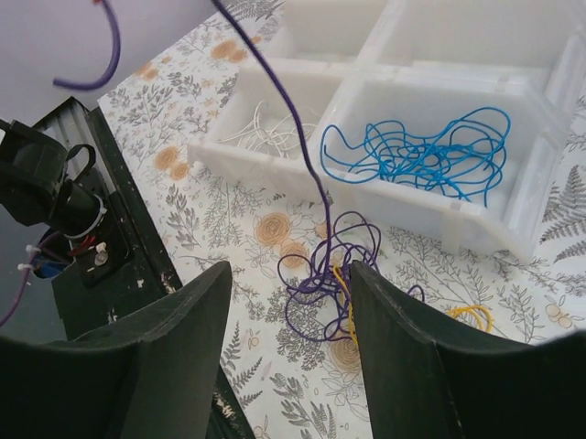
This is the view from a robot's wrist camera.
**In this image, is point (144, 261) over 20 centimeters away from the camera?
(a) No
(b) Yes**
(b) Yes

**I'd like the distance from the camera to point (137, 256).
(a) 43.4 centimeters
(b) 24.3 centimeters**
(a) 43.4 centimeters

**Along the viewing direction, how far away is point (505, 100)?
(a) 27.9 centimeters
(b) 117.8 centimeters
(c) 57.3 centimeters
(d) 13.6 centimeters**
(a) 27.9 centimeters

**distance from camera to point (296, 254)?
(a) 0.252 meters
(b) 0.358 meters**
(b) 0.358 meters

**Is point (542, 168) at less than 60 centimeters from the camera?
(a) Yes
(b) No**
(a) Yes

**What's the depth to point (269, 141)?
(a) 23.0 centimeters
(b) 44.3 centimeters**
(b) 44.3 centimeters

